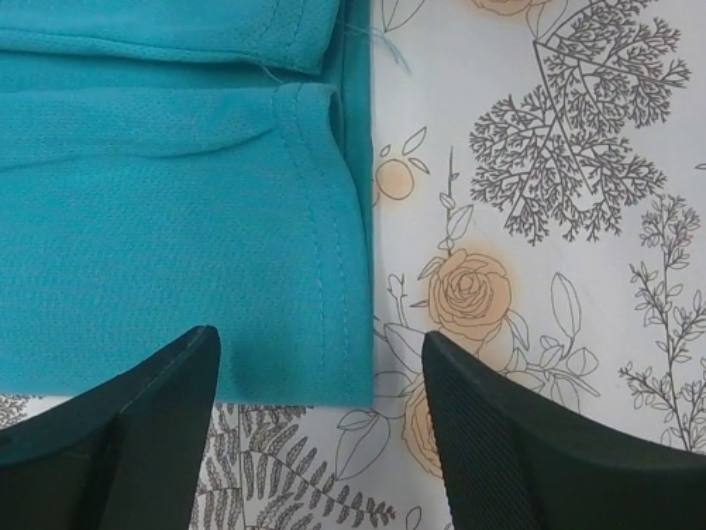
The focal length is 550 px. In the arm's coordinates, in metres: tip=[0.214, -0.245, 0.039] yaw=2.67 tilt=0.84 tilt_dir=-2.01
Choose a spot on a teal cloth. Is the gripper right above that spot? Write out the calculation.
Teal cloth: pixel (99, 192)
Going straight down, the gripper lands at: (319, 330)
Error right in the picture: about -0.067 m
Error up in the picture: about 0.042 m
Picture right, in the arm's axes = (cos(yaw), sin(yaw)) = (cos(2.67), sin(2.67)) = (-0.891, 0.454)
Picture up, in the arm's axes = (-sin(yaw), cos(yaw)) = (-0.454, -0.891)
Move = error right * picture right + error up * picture up = -0.067 * (-0.891, 0.454) + 0.042 * (-0.454, -0.891) = (0.041, -0.068) m
Goal = tip + move = (0.214, -0.245) + (0.041, -0.068) = (0.255, -0.313) m
Length of the move = sqrt(0.041^2 + (-0.068)^2) = 0.079 m
Lined up (within 0.02 m)? 0.079 >= 0.02, so no
